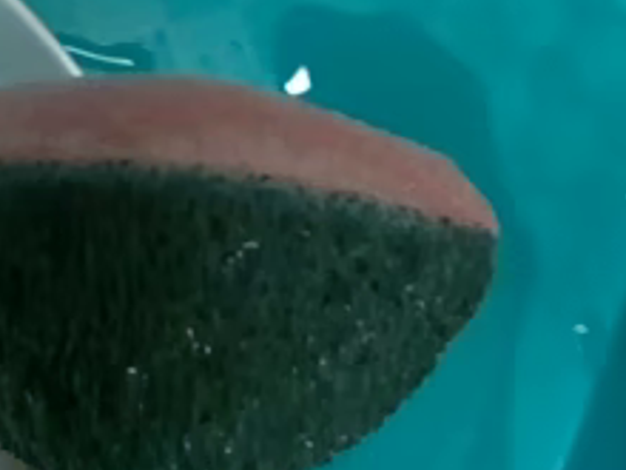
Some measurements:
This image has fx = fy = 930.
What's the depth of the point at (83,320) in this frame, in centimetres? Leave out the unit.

7.2

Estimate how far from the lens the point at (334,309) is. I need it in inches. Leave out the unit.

3.0

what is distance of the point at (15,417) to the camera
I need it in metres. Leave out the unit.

0.074

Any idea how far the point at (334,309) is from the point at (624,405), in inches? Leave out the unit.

4.9

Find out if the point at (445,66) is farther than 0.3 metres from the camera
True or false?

false

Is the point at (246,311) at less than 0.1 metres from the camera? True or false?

true

